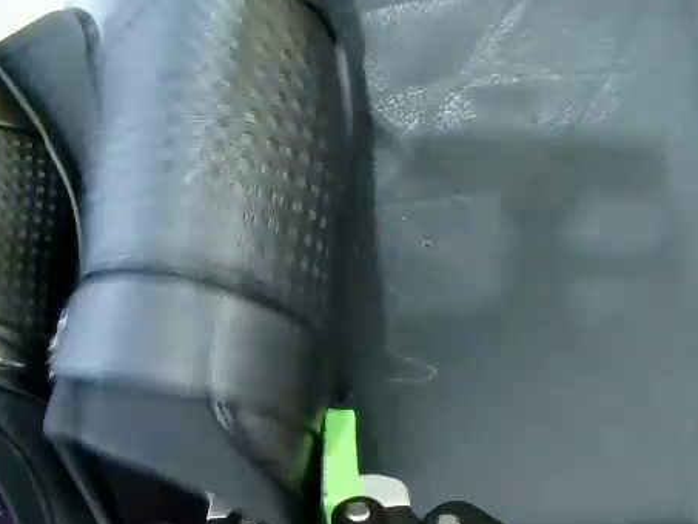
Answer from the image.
the point at (658,161) distance from lens:
15.5 cm
the point at (204,65) camera distance:
13.1 cm
camera range to the point at (603,265):
16.8 cm
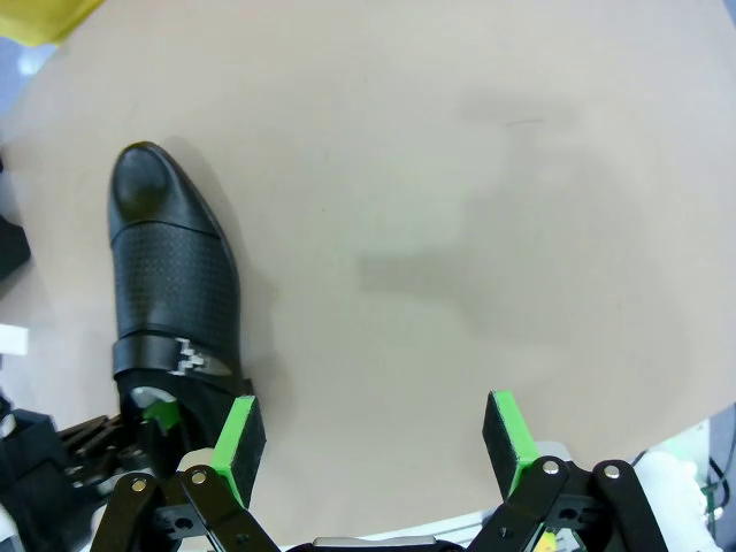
the point at (642,190) distance from lens:
25.5 cm
the shoe located at (174,276) camera distance:
26.2 cm
camera range to the point at (288,273):
31.4 cm
